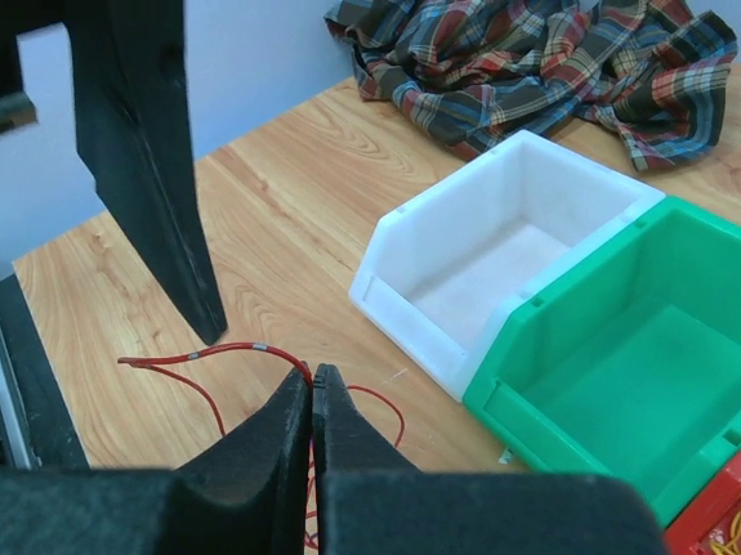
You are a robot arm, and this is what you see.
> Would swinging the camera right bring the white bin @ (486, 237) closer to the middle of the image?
Yes.
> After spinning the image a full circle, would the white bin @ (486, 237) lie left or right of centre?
Right.
